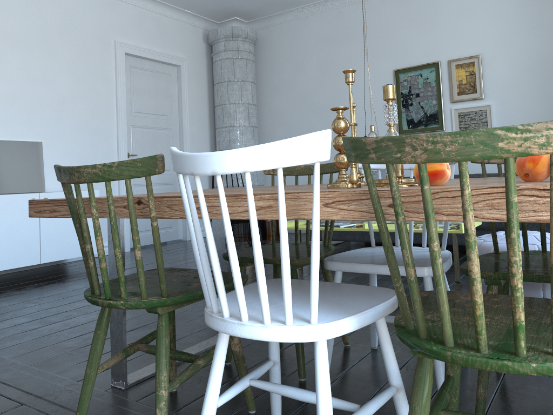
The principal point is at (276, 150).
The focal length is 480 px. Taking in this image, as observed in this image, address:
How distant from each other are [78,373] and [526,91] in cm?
489

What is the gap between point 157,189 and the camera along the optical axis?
6.04 m

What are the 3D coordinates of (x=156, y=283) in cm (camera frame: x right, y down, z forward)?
(-37, 41, 148)

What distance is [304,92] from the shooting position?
6588mm

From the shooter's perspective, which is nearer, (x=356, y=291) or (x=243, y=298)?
(x=243, y=298)

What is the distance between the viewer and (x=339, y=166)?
1.43 meters

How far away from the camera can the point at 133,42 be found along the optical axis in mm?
5837

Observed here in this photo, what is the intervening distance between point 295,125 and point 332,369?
4958 millimetres

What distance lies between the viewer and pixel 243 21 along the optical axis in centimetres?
697

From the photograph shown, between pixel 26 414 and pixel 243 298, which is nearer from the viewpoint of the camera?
pixel 243 298

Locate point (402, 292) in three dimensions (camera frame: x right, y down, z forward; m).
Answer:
(0.24, 0.27, 0.92)

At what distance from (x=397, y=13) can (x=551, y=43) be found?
1740mm

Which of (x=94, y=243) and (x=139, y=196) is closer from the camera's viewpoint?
(x=139, y=196)

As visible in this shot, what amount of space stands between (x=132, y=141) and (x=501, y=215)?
541 cm

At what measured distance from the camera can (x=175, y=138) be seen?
6.36 meters

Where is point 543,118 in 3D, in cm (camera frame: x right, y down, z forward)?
(278, -33, 495)

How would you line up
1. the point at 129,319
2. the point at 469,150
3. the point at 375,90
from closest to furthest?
the point at 469,150 < the point at 129,319 < the point at 375,90

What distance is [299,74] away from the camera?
261 inches

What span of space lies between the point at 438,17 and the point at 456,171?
181 centimetres

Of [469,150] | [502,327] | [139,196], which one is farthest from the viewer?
[139,196]

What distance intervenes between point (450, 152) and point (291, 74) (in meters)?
6.04

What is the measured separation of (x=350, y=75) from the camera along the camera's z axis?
5.49 ft

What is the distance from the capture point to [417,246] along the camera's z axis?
491cm
